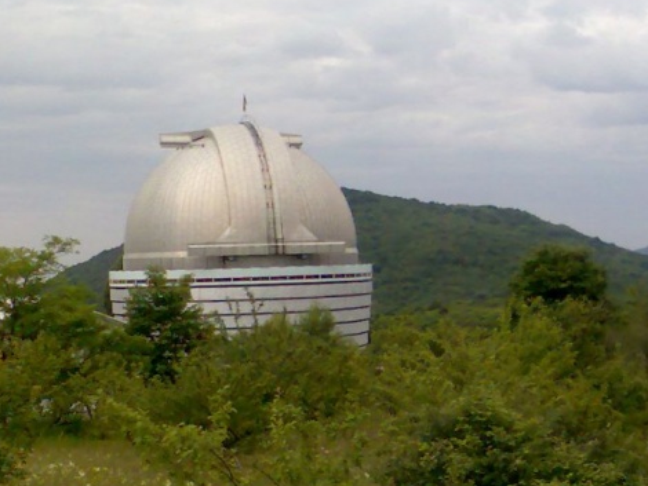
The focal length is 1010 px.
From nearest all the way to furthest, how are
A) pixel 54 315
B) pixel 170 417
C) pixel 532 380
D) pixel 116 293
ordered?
pixel 532 380 → pixel 170 417 → pixel 54 315 → pixel 116 293

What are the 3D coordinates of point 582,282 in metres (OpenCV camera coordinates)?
(8.31, 1.26, 31.86)

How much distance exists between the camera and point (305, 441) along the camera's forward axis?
6544 mm

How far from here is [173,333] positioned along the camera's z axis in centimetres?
2578

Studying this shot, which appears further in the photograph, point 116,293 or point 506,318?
point 116,293

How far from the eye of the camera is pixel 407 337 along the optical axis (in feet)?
80.2

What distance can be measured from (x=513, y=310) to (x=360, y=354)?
6403mm

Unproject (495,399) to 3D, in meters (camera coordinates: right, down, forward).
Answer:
(1.39, 1.28, 8.06)

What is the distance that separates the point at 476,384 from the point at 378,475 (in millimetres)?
1591

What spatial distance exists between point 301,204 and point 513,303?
1918cm

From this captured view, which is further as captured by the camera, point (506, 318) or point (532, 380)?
point (506, 318)

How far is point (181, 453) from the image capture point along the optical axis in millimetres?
6317

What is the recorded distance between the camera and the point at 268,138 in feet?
148

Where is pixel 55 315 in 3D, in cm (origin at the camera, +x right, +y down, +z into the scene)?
(-576, 161, 2251)

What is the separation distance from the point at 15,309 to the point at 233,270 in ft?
56.5

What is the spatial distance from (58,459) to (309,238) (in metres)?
29.7

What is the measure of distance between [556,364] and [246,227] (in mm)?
25911

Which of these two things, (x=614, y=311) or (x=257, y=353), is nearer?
(x=257, y=353)

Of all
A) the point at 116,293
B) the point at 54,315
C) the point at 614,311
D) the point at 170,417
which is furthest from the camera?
the point at 116,293

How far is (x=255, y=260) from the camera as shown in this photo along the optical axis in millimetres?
41812

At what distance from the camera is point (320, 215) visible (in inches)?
1717

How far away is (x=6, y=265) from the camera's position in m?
23.6

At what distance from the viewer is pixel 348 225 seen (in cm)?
4585
